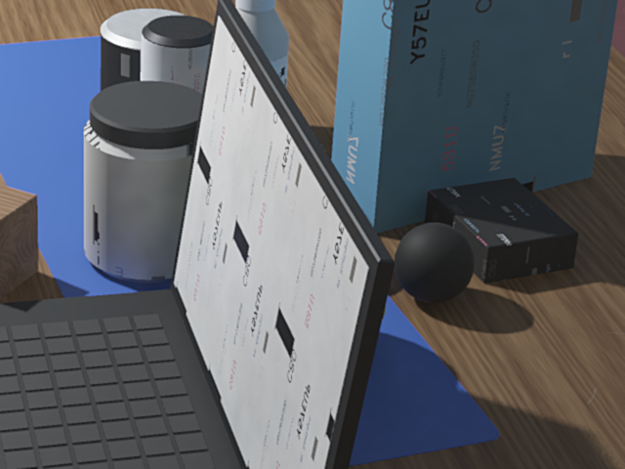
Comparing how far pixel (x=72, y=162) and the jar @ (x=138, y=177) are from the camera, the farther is pixel (x=72, y=162).
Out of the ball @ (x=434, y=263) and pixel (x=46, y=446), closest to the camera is pixel (x=46, y=446).
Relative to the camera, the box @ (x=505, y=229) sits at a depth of 121.6 centimeters.
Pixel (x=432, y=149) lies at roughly 125.4 centimeters from the camera.
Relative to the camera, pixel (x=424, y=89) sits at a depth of 122.5 centimeters.
